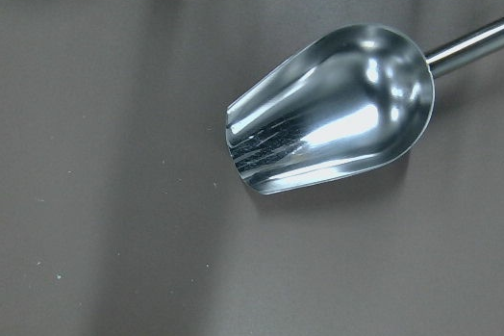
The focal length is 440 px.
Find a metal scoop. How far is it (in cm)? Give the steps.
Position in the image: (343, 108)
Edges: (382, 26), (419, 135)
Size in the image = √((419 − 382)² + (135 − 26)²) = 115 px
Real size ≈ 7.9 cm
Distance from the camera = focal length × real size ÷ size in the image = 440 × 7.9 ÷ 115 = 30.2 cm
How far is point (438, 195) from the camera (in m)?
0.342
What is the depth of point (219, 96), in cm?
34.7
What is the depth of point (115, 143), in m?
0.352
